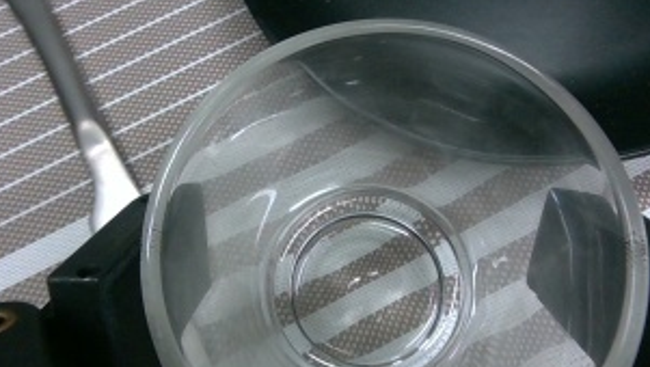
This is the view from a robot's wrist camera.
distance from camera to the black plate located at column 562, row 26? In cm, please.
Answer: 17.1 centimetres.
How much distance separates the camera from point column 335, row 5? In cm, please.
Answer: 17.9 centimetres.
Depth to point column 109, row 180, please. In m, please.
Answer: 0.170 metres.
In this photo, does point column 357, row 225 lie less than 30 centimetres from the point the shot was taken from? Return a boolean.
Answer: True
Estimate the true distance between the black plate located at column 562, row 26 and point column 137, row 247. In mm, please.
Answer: 166 millimetres.
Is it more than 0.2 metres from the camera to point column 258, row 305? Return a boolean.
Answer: False
